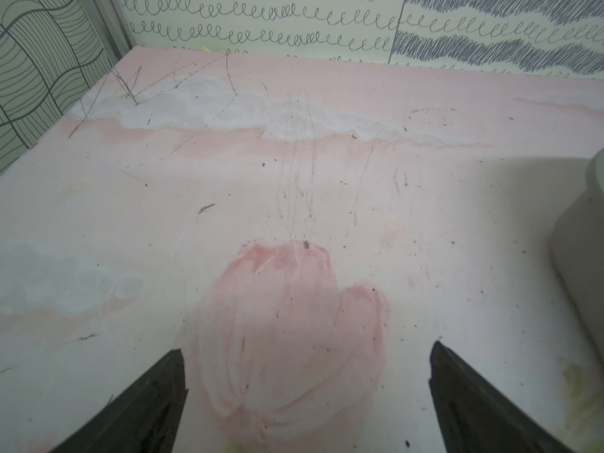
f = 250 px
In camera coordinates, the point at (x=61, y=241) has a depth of 180 mm.
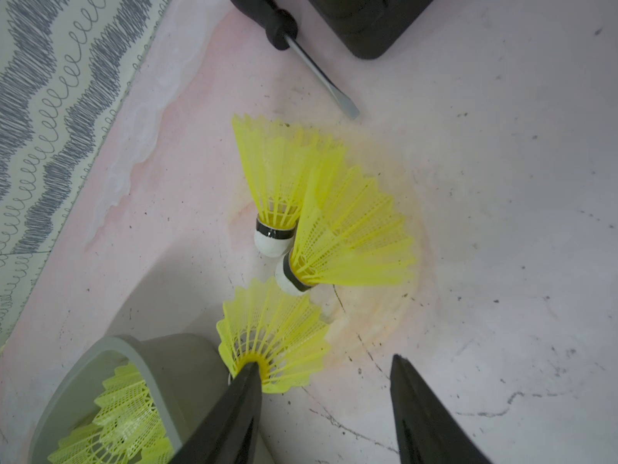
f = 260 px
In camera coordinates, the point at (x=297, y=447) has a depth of 180 mm.
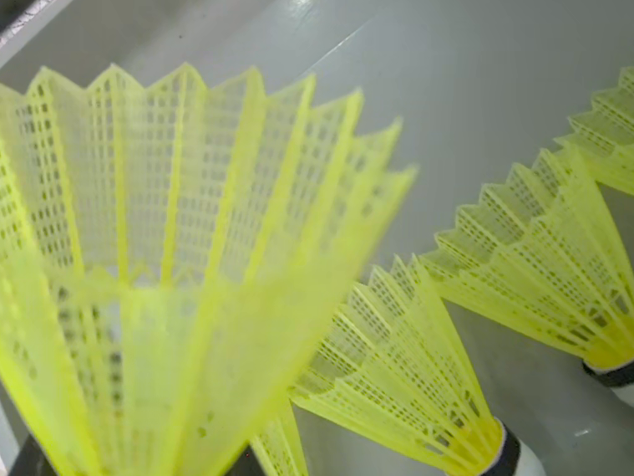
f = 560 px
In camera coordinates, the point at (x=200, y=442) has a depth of 67 mm.
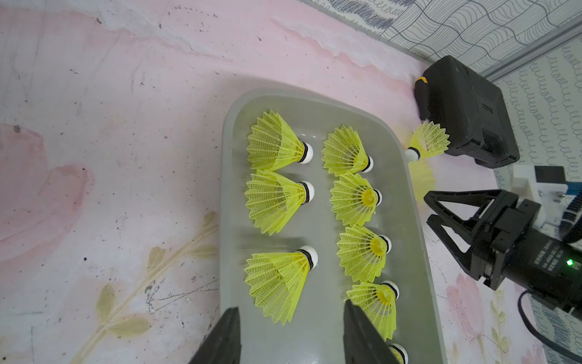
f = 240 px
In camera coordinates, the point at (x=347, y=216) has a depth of 319 mm.
